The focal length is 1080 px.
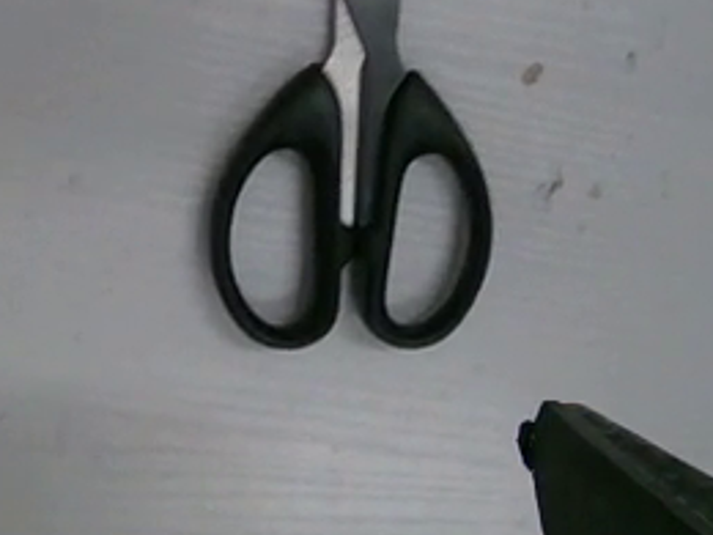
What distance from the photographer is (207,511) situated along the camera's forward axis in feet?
0.82

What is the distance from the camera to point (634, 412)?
0.28m

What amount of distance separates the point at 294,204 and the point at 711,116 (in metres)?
0.10

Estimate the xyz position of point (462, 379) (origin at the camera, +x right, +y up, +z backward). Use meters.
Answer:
(0.025, -0.027, -0.261)

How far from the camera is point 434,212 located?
24.9 cm

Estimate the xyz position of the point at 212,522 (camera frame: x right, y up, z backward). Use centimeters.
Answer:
(-3.4, -6.1, -25.1)

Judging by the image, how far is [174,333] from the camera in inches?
9.38

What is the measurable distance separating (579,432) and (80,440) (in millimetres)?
138

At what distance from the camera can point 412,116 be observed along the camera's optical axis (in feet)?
0.78

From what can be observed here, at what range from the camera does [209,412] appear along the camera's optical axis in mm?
245

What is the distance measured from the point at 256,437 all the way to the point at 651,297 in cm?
10.3

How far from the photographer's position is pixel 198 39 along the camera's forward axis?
226 mm

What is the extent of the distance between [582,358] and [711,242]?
0.04m

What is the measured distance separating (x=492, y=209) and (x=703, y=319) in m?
0.07

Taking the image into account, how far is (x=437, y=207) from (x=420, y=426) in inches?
2.10

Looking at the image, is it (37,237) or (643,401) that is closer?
(37,237)

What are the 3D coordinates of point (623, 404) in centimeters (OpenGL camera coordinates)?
(6.6, -3.5, -27.5)

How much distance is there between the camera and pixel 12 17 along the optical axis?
0.21 metres

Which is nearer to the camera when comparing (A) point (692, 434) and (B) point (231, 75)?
(B) point (231, 75)

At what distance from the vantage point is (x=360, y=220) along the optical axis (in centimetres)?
24.0
